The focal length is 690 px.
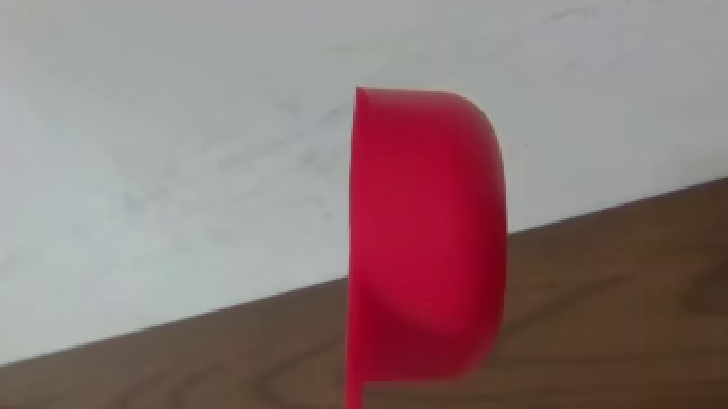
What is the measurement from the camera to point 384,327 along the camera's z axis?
0.096 metres

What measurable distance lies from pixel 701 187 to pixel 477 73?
6.33 inches

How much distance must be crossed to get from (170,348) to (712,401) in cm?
51.8

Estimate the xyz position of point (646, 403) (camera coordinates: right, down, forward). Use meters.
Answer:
(0.146, 0.103, 0.351)

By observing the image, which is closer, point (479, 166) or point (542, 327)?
point (479, 166)

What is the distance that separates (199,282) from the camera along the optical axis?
2.191 ft

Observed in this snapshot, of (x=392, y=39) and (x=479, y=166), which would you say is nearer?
(x=479, y=166)

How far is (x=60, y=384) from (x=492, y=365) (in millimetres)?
575

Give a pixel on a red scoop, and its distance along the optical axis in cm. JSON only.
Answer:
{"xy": [424, 232], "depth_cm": 9.6}

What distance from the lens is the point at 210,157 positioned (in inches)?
21.67

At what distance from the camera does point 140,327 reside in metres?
0.759

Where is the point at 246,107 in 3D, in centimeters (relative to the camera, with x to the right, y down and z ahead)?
(-8.6, -7.0, 50.5)

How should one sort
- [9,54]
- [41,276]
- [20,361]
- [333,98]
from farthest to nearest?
[20,361] > [41,276] > [9,54] > [333,98]

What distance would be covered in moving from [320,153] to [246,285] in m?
0.193

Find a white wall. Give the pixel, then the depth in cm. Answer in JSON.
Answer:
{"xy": [523, 3], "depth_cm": 40.1}

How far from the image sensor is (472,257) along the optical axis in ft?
0.318

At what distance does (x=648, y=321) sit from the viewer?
1.277 feet

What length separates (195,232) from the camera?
619 mm

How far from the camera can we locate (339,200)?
54.0cm
